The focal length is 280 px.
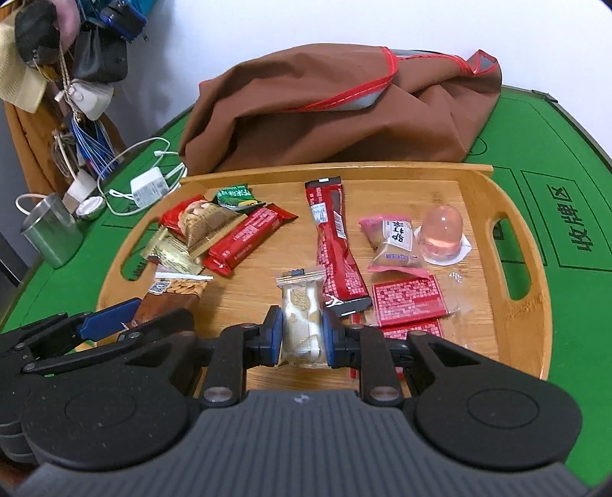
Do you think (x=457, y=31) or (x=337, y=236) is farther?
(x=457, y=31)

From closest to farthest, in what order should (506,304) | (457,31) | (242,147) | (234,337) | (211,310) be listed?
(234,337)
(506,304)
(211,310)
(242,147)
(457,31)

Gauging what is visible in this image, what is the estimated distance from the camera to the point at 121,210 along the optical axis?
0.393 meters

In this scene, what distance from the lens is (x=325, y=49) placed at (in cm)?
35.2

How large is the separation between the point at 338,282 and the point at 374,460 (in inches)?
6.16

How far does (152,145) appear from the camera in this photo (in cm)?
57.6

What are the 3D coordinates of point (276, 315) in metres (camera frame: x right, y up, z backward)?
(-0.010, -0.031, -0.119)

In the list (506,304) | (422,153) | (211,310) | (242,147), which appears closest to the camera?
(506,304)

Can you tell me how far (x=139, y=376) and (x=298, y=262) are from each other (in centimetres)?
18.3

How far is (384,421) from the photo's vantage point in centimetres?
4.7

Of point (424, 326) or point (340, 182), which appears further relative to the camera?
point (340, 182)

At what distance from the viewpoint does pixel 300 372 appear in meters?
0.171

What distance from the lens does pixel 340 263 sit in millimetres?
201

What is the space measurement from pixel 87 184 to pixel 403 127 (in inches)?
34.56

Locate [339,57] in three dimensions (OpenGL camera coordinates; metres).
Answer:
(0.046, 0.227, -0.292)

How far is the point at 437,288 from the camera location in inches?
7.11

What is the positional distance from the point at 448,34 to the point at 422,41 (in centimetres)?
7.2

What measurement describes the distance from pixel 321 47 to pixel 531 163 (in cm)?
35.7

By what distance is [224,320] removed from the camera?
8.24 inches

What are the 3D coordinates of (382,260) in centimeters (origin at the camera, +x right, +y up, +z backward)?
(5.7, -1.2, -19.4)

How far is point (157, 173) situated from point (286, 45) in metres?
0.511

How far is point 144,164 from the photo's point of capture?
1.661 feet

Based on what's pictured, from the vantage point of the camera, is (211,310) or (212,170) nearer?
(211,310)
